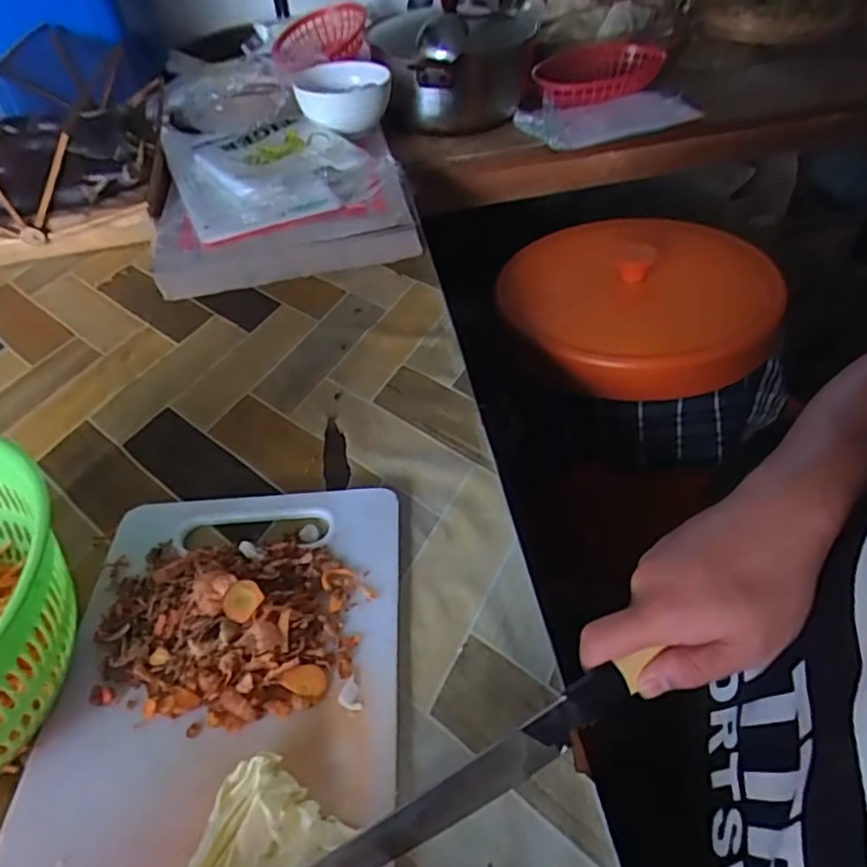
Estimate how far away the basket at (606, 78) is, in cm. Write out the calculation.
Opposite edges: (531, 80), (666, 56)
Real size ≈ 20.8 cm
Size in pixels = √((666 − 531)² + (80 − 56)²) = 137 px
Focal length ≈ 620 px
Depth = focal length × real size ÷ size in pixels = 620 × 20.8 ÷ 137 = 94.1 cm
